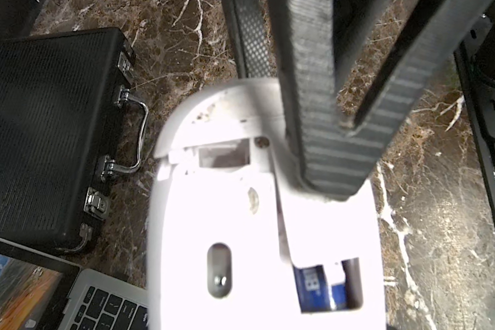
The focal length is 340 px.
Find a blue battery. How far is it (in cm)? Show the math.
Pixel: (319, 295)
Opposite edges: (297, 290), (345, 286)
Apparent size = √((345 - 297)² + (290 - 286)²) = 48 px
Physical size ≈ 1.1 cm
Depth = focal length × physical size / apparent size = 340 × 1.1 / 48 = 7.8 cm
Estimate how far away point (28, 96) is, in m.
0.447
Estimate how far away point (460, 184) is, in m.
0.393
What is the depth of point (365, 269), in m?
0.079
